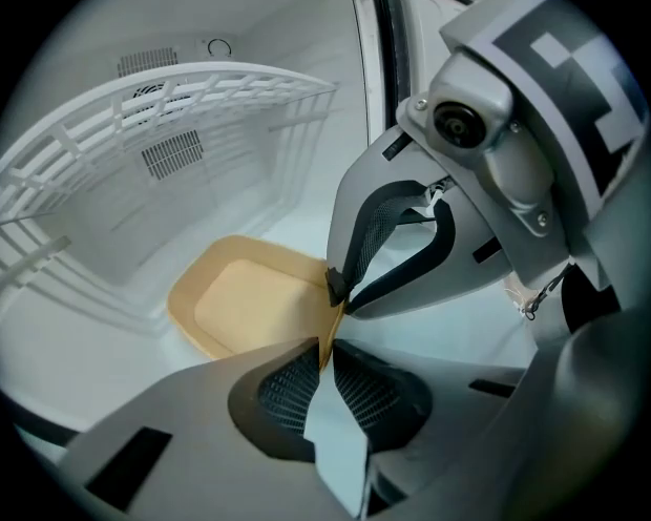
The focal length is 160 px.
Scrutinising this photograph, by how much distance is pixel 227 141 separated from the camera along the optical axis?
203mm

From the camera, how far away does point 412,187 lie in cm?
8.0

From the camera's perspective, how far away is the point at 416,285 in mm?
94

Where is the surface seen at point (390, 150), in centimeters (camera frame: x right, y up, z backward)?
(4.0, 6.8, -8.2)

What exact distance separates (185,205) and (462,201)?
0.312m

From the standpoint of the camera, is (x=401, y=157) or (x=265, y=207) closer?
(x=401, y=157)

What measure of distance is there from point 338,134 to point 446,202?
0.718ft

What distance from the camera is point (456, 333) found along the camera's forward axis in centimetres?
17.2

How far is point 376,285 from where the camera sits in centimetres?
10.9

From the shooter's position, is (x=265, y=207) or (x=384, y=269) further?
(x=265, y=207)

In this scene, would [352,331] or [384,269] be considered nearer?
[352,331]

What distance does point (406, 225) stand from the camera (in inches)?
11.97

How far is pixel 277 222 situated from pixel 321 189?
0.363 feet

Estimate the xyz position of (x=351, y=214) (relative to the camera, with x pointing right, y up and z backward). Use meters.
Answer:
(0.018, 0.031, -0.105)

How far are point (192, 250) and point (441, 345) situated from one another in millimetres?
391

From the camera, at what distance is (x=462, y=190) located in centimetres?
6.5

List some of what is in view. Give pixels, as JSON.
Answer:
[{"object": "tan container", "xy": [244, 303]}, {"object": "fridge floor", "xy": [86, 356]}, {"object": "white wire shelf", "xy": [149, 116]}]

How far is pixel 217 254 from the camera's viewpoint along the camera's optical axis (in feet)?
0.594
